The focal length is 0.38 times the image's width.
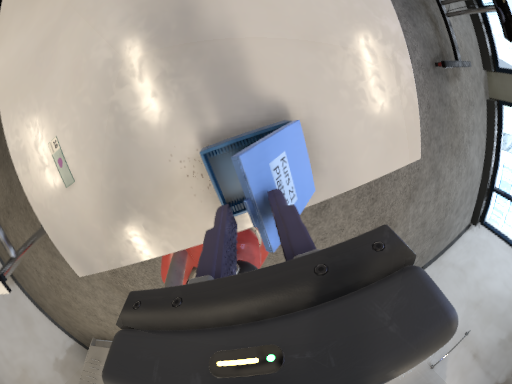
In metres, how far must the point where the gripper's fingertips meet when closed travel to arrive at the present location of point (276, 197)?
0.028

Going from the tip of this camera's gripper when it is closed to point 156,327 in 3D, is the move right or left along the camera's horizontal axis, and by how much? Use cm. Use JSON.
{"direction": "left", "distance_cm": 3.0}

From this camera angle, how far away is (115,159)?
0.670 feet

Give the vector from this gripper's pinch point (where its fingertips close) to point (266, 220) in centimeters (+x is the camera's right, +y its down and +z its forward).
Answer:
(1.1, 0.9, -0.4)

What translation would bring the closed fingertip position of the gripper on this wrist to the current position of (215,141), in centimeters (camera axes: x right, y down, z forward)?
(-4.3, -7.1, 6.6)

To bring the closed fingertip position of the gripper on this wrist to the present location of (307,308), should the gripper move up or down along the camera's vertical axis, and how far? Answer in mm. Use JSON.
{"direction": "down", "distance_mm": 20}

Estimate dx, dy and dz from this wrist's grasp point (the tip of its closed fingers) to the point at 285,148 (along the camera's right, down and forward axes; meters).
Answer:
(0.029, -0.051, 0.017)

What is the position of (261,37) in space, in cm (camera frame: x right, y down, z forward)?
(0.6, -17.7, 17.7)

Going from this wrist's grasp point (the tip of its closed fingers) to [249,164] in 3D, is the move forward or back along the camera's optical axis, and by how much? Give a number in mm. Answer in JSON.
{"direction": "back", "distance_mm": 21}

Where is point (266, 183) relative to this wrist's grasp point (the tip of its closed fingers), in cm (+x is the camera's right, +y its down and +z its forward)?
(1.1, -1.9, -0.5)

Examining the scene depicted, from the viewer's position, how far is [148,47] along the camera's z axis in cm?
16.0

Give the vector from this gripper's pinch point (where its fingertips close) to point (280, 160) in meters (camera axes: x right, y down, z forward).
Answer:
(0.024, -0.039, 0.010)

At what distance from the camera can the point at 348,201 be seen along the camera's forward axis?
1.188 metres

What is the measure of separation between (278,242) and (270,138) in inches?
3.40

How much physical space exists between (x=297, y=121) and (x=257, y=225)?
0.372 feet

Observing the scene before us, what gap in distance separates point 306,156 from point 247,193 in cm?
9.9

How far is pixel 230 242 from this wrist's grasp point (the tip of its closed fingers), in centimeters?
4.2

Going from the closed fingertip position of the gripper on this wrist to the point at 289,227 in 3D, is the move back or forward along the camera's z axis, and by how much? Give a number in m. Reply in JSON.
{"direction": "back", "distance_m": 0.053}

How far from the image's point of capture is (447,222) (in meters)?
1.618

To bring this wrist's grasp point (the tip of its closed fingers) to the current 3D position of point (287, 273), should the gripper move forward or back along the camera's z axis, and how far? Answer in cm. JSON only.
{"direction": "back", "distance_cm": 9.4}
